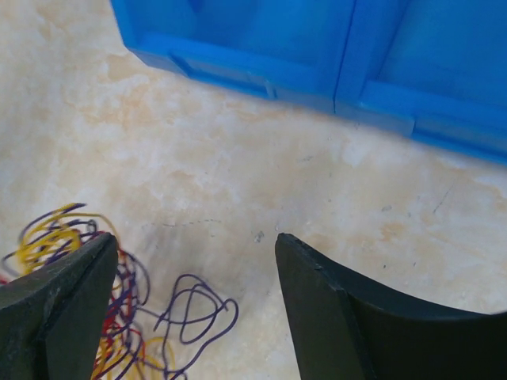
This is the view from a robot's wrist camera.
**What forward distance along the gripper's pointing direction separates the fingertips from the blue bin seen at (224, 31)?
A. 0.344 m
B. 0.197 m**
B

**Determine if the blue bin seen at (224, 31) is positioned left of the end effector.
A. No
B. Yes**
A

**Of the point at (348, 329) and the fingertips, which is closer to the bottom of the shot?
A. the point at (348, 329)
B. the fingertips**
A

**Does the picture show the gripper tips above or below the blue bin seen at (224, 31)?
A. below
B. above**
A

